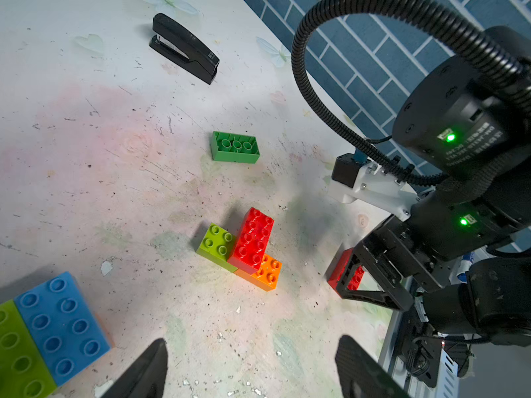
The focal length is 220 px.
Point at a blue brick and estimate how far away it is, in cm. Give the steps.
Location: (58, 327)
Endpoints: (41, 284), (85, 368)
Apparent size = √((85 - 41)² + (368 - 284)²) = 95 px
Real size ≈ 6.3 cm
Distance from the camera = focal length · real size / apparent size = 220 · 6.3 / 95 = 14.6 cm
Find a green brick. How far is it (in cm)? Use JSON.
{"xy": [235, 147], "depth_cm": 30.1}
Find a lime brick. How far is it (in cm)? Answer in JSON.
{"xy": [216, 240], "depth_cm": 24.3}
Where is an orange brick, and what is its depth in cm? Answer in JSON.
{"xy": [265, 274], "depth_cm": 25.1}
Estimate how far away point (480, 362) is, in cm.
37.9
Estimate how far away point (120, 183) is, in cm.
24.2
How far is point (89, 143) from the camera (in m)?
0.245
